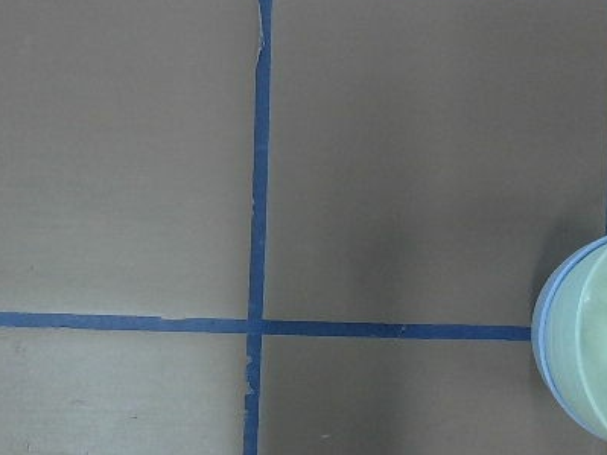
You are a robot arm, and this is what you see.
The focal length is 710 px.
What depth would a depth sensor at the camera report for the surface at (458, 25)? Approximately 493 millimetres
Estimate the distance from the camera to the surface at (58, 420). Approximately 467 millimetres
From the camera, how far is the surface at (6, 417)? Approximately 464 millimetres
